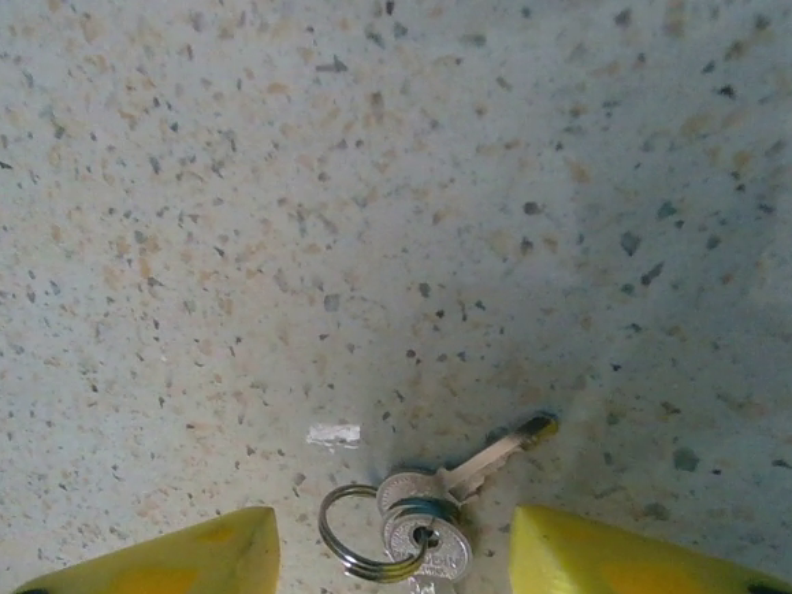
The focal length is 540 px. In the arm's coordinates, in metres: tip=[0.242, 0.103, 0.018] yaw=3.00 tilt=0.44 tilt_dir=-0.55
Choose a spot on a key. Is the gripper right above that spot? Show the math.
Key: pixel (427, 538)
Where the gripper would land: (409, 508)
Error right in the image ≈ 0.004 m
Error up in the image ≈ -0.007 m
Image right, in the arm's axes = (cos(yaw), sin(yaw)) = (cos(3.00), sin(3.00)) = (-0.990, 0.141)
Image up, in the arm's axes = (-sin(yaw), cos(yaw)) = (-0.141, -0.990)
Move = error right * image right + error up * image up = 0.004 * (-0.990, 0.141) + (-0.007) * (-0.141, -0.990) = (-0.003, 0.007) m
Goal = tip + move = (0.242, 0.103) + (-0.003, 0.007) = (0.239, 0.110) m
Distance to move = sqrt((-0.003)^2 + 0.007^2) = 0.008 m
Lined up (within 0.02 m)? 0.008 < 0.02, so yes
